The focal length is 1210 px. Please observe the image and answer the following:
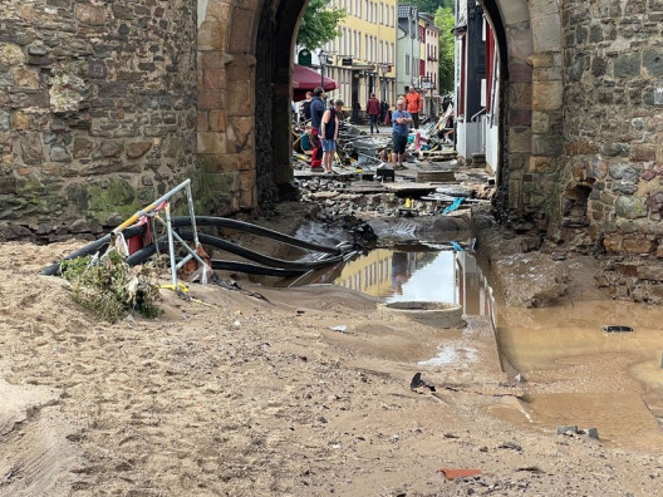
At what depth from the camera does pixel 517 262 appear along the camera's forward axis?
1153 cm

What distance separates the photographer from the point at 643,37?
10.1m

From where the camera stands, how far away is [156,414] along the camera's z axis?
16.9 feet

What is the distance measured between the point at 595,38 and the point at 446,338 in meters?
3.39

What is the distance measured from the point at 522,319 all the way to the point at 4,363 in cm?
529

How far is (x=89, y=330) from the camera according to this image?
21.4 ft

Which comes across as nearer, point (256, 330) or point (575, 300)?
point (256, 330)

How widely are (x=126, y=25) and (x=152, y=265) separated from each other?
3.93 metres

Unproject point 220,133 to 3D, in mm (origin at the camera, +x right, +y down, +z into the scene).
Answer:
(-1202, -1243, 13001)

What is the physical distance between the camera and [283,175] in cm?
1753

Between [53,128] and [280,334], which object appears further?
[53,128]

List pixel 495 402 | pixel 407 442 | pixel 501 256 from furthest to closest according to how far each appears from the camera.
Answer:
pixel 501 256 > pixel 495 402 > pixel 407 442

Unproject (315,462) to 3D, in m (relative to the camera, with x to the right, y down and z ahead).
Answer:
(-0.06, 0.84, 4.76)

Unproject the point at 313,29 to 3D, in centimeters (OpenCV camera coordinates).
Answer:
(-58, -699, 3826)

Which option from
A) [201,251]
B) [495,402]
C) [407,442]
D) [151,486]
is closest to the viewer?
[151,486]

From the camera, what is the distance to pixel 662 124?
32.7 ft

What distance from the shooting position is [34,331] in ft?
20.6

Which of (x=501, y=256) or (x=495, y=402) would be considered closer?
(x=495, y=402)

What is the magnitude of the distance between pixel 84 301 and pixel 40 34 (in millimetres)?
4380

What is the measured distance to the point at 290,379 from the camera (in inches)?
236

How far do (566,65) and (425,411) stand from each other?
667 cm

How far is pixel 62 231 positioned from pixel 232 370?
5.23 m

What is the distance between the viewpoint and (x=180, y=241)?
29.0 feet
